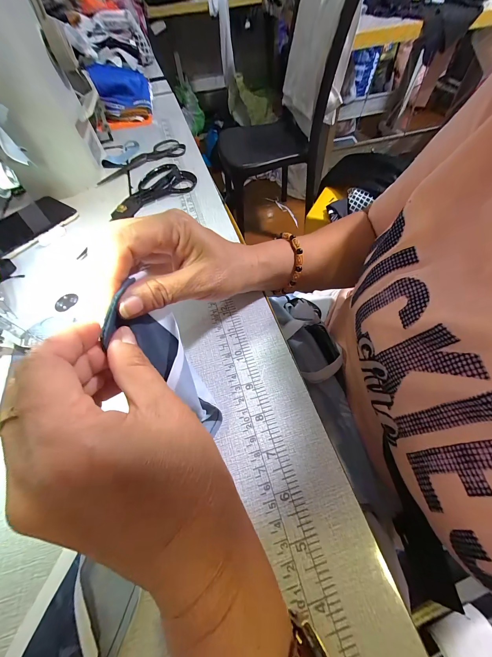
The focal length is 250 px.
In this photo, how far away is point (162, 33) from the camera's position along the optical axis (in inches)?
53.32

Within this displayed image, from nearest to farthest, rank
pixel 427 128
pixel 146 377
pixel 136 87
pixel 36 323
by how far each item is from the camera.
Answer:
1. pixel 146 377
2. pixel 36 323
3. pixel 136 87
4. pixel 427 128

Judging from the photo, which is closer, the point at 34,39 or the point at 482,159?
the point at 482,159

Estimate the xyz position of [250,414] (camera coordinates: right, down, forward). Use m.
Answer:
(0.004, 0.066, 0.189)

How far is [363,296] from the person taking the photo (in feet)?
0.735

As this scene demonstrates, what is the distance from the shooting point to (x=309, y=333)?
0.323 metres

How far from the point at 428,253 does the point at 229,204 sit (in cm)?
163.5

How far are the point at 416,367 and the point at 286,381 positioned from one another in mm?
94

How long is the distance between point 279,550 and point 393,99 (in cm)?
237.7

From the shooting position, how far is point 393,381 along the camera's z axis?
191 millimetres

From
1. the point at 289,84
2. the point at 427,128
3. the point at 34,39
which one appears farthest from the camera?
the point at 427,128

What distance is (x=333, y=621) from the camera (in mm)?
130

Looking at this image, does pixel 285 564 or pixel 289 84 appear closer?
pixel 285 564

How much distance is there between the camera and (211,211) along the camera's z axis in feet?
1.102

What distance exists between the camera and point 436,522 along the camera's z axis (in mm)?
165

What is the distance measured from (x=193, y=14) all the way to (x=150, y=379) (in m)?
2.098

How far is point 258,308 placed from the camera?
24.3 centimetres

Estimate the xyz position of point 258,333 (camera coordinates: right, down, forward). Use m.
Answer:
(0.011, 0.004, 0.228)

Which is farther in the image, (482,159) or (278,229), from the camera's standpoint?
(278,229)

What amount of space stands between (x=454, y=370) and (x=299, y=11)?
4.289ft

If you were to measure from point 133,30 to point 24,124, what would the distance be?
621 millimetres

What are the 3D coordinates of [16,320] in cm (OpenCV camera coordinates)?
(-23.0, -0.8, 24.7)

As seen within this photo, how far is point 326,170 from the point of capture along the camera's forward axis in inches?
53.72
